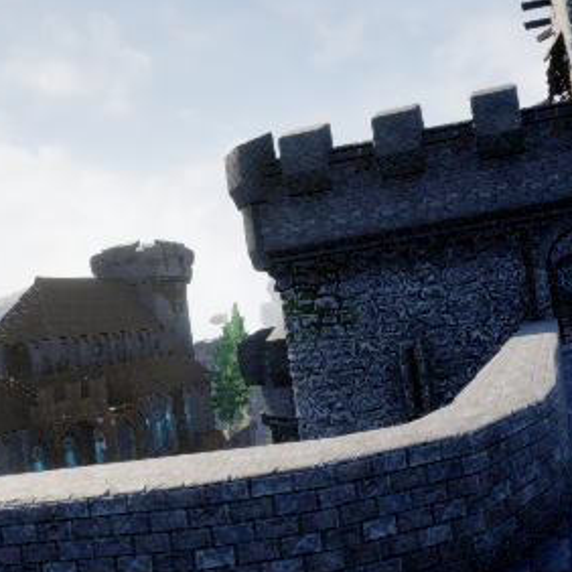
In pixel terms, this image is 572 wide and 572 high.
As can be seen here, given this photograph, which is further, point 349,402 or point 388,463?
point 349,402

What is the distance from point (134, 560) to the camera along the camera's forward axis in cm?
457

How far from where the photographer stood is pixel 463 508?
426cm

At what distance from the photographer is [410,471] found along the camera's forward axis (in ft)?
14.0

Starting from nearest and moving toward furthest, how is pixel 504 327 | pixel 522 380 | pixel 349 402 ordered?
pixel 522 380
pixel 504 327
pixel 349 402

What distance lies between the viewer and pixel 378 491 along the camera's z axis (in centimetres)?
423

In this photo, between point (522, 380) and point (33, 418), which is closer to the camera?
point (522, 380)

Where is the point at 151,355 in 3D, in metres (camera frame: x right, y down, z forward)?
(-12.22, 6.73, 67.50)

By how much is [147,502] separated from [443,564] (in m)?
1.97

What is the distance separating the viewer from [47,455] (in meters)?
51.6

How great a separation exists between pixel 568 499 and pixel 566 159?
566 inches

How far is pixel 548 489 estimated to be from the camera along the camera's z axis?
4.86 metres

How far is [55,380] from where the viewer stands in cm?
5508

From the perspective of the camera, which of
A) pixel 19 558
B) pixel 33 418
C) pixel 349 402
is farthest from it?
pixel 33 418

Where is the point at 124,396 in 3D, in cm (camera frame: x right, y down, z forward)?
(-1075, 780, 4988)

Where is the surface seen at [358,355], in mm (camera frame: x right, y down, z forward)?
(2362, 2187, 20299)

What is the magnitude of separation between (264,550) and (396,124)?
16.2 m

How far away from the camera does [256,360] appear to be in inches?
1100

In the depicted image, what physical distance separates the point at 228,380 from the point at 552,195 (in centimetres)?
5465

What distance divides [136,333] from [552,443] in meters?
64.8

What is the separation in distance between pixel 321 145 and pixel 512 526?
54.1 ft

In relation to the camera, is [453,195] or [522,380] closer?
[522,380]

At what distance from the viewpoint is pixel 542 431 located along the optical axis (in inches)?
194
